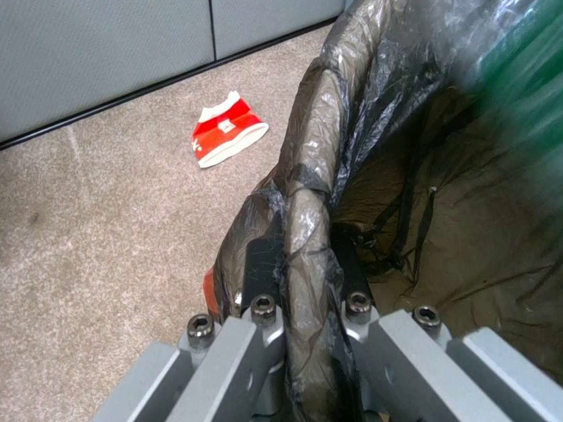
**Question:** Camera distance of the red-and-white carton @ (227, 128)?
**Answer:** 71.6 cm

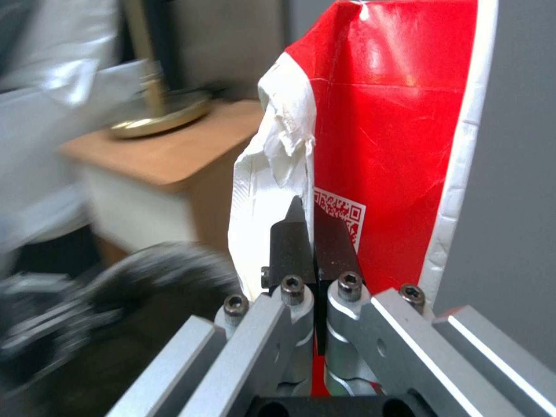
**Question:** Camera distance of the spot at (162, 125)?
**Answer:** 48.3 cm

